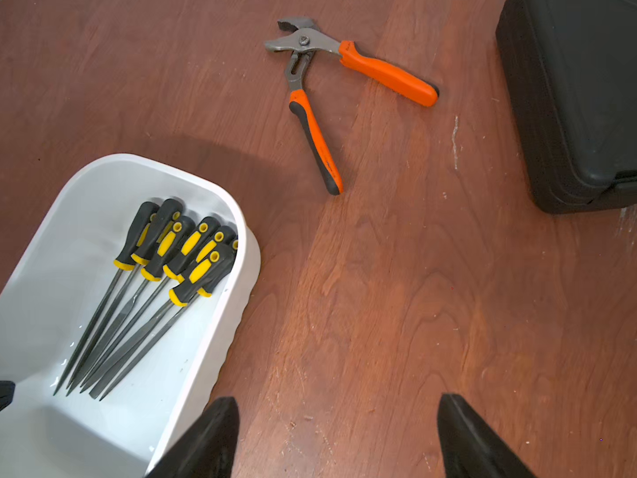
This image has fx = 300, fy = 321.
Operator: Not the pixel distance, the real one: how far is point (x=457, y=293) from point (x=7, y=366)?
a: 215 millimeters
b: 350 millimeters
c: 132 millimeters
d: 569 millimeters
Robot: b
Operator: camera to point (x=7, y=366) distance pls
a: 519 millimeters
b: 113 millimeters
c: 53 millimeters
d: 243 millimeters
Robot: d
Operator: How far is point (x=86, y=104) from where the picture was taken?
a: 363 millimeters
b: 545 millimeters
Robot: a
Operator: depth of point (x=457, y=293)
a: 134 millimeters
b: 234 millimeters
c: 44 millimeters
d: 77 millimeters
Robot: b
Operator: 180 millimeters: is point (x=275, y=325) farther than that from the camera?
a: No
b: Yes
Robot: b
